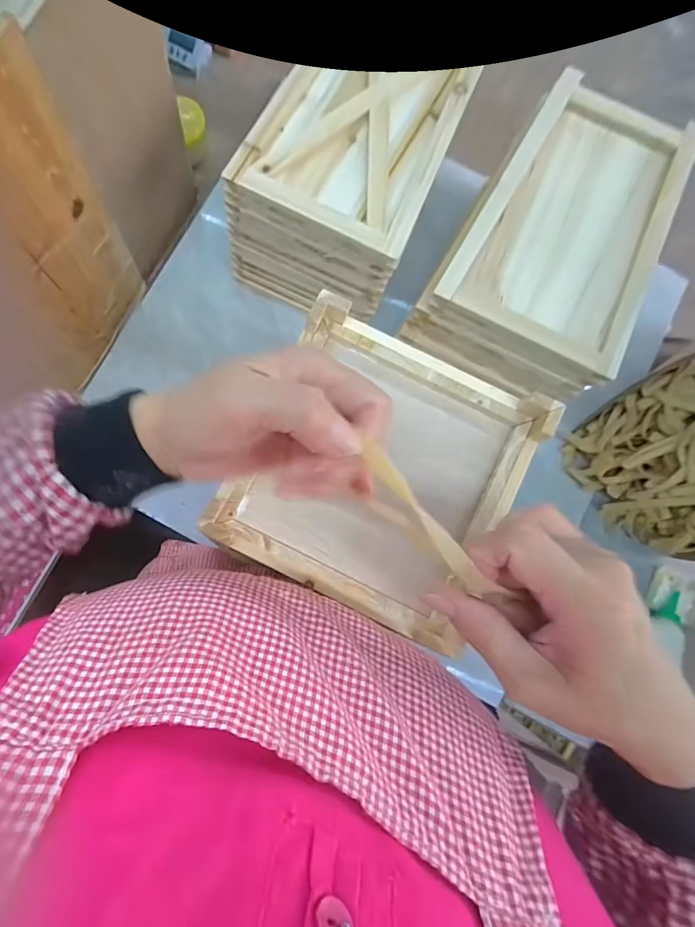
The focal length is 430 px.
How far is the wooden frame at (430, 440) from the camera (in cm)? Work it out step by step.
Endpoints: (198, 522), (463, 649)
Real size: about 22.3 cm
Apparent size = sqrt((463 - 198)^2 + (649 - 522)^2) = 294 px
Depth = focal length * real size / apparent size = 430 * 22.3 / 294 = 32.6 cm
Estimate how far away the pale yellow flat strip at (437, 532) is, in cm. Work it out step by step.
Endpoints: (362, 450), (498, 602)
Real size: about 9.6 cm
Apparent size = sqrt((498 - 362)^2 + (602 - 450)^2) = 204 px
Depth = focal length * real size / apparent size = 430 * 9.6 / 204 = 20.2 cm
